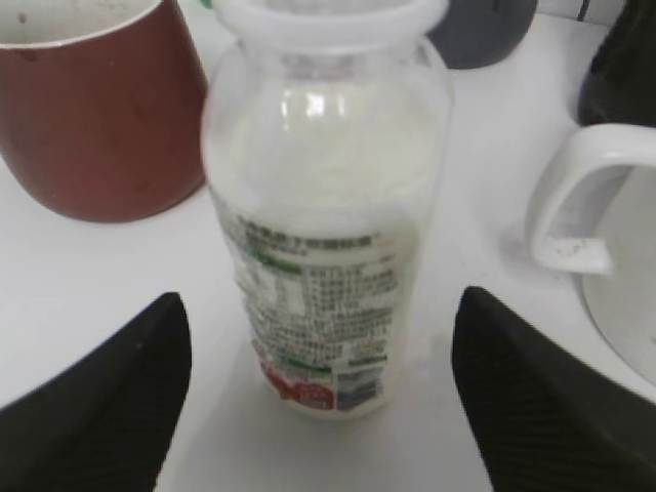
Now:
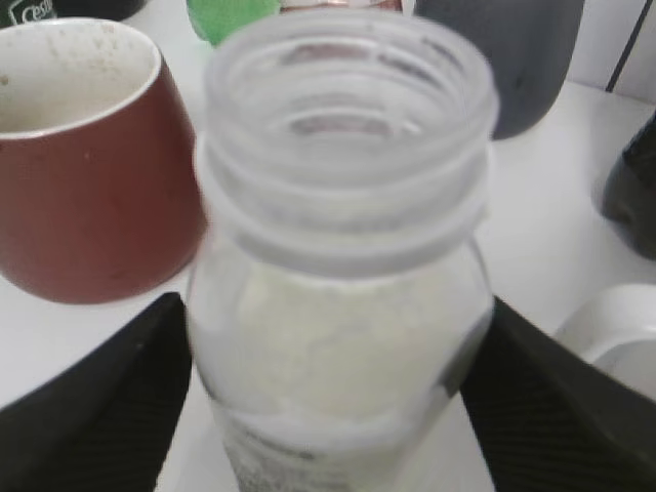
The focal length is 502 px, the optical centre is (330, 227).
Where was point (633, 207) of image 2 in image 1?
[603, 106]
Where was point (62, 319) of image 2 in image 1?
[90, 236]
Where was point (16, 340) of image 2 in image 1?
[51, 256]
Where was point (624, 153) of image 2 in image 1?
[593, 60]
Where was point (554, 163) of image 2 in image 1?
[531, 83]
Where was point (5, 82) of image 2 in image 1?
[23, 20]
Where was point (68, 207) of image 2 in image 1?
[94, 117]
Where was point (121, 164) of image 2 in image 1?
[139, 75]
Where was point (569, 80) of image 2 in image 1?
[542, 13]
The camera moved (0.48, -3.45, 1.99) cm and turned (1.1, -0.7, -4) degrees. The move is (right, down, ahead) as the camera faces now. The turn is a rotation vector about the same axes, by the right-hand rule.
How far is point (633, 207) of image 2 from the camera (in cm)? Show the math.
Match in image 1: (603, 106)
Lens distortion: small
Without the rotation = (603, 106) rotated by (-1.1, 0.7, 4) degrees = (617, 135)
Parallax in y = 135 - 207 = -72 px
Pixels from centre = 135 - 227 = -92 px
Depth = (focal length * move down - pixels from centre * move ahead) / parallax = (502 * (-3.45) - (-92) * 1.99) / (-72) = (-1731.9 - (-183.08)) / (-72) = -1548.82 / (-72) = 21.5 cm
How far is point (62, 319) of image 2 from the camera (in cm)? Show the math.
Match in image 1: (90, 236)
Lens distortion: small
Without the rotation = (90, 236) rotated by (-1.1, 0.7, 4) degrees = (97, 229)
Parallax in y = 229 - 319 = -90 px
Pixels from centre = 229 - 227 = 2 px
Depth = (focal length * move down - pixels from centre * move ahead) / parallax = (502 * (-3.45) - 2 * 1.99) / (-90) = (-1731.9 - 3.98) / (-90) = -1735.88 / (-90) = 19.3 cm
